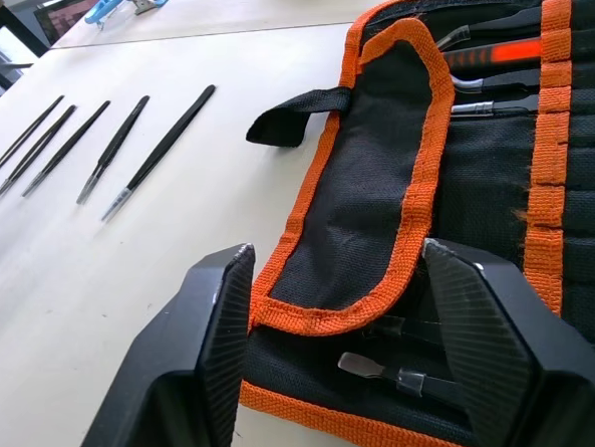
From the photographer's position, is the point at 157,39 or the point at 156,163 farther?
the point at 157,39

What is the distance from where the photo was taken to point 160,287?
0.19m

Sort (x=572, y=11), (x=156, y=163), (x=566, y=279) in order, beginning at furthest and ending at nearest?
(x=156, y=163) → (x=572, y=11) → (x=566, y=279)

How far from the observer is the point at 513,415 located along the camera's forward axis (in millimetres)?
61

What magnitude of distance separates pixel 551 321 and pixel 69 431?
7.25 inches

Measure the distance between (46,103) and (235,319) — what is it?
1.618ft

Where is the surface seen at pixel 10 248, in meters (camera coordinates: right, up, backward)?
(-0.211, -0.018, -0.288)

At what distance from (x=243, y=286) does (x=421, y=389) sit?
0.06 meters

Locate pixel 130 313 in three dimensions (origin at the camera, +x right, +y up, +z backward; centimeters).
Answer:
(-7.9, -4.3, -18.6)

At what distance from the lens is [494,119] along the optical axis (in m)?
0.15

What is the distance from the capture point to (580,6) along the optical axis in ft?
0.51

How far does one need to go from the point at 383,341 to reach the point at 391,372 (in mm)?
10

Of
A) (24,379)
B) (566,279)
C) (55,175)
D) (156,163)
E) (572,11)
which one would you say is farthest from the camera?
(55,175)

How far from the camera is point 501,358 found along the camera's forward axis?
6.4cm

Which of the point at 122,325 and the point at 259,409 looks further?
the point at 122,325

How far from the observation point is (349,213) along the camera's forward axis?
15.5 cm

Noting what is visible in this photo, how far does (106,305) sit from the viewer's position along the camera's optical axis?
0.652 feet

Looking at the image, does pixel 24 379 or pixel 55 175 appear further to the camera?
pixel 55 175

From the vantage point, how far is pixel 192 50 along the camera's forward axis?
0.35 metres

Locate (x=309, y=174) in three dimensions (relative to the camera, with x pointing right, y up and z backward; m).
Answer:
(0.005, 0.023, -0.186)

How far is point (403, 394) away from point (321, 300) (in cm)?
4.1

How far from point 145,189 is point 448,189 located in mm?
183

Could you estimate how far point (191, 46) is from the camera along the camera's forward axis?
0.35 m
